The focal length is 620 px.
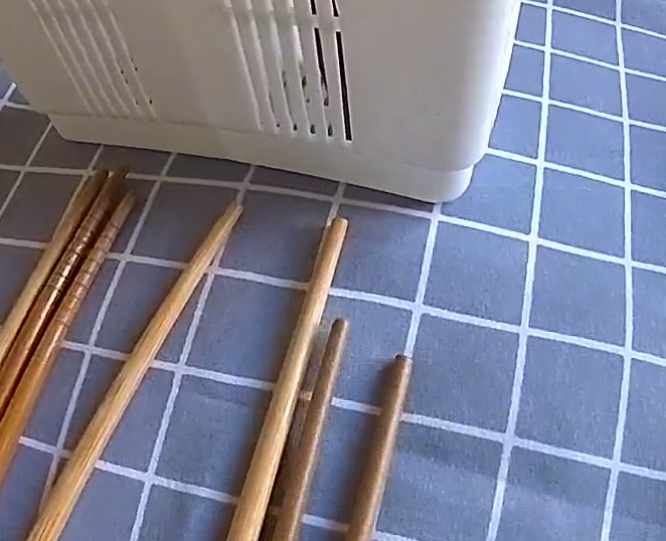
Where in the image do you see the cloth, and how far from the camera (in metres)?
(450, 476), 0.127 metres

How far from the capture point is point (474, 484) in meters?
0.126

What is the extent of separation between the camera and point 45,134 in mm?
193

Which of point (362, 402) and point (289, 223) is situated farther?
point (289, 223)

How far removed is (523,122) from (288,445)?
116 mm

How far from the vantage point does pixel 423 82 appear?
12.3 centimetres

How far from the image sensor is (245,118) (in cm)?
15.3

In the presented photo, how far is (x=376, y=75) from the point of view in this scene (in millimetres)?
126

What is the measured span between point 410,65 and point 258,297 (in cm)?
6.7

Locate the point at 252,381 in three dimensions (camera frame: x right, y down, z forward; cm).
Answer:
(-1.9, 2.5, 14.1)

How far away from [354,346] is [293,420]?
0.023m

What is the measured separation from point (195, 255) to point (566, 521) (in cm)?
11.0

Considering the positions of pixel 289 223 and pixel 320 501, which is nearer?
pixel 320 501

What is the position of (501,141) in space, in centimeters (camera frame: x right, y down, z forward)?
(4.8, -3.9, 17.4)

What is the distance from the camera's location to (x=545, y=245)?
0.155 meters

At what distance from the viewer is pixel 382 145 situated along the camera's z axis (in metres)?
0.146

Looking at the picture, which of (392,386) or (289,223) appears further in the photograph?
(289,223)

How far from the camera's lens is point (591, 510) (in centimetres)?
12.0
